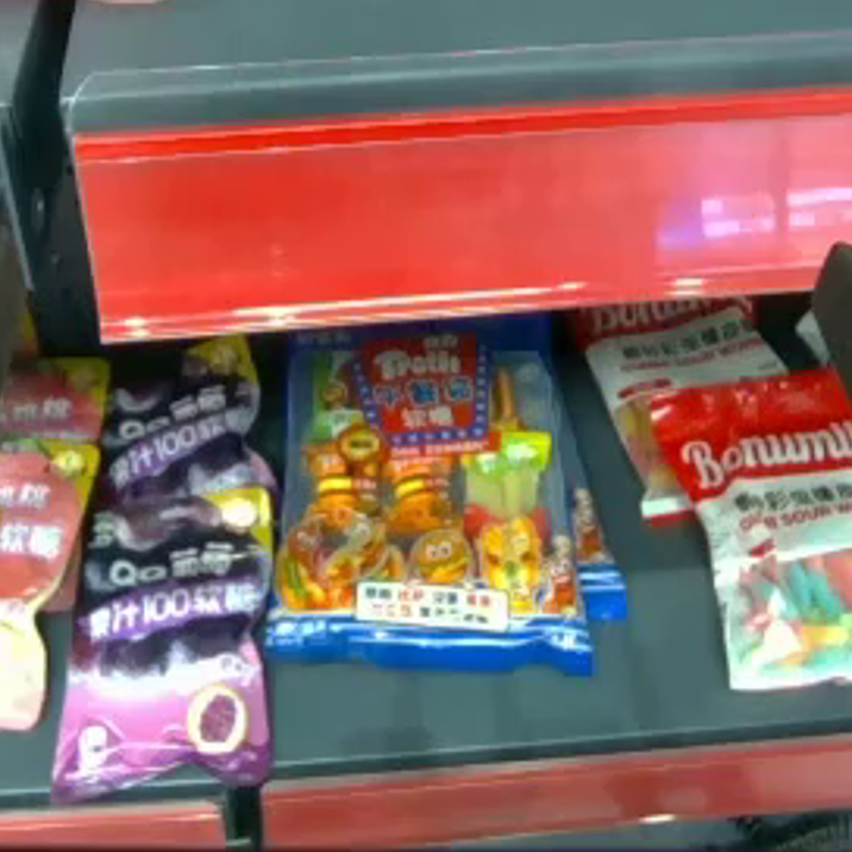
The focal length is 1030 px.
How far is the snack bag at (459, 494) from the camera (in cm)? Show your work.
Physical size ≈ 14.3 cm
Edge pixels: (289, 494), (568, 494)
Size in the image = 568 − 289 = 279 px
Depth = focal length × physical size / size in the image = 1030 × 14.3 / 279 = 52.8 cm
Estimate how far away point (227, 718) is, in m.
0.485
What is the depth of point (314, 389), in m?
0.568
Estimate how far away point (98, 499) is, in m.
0.572
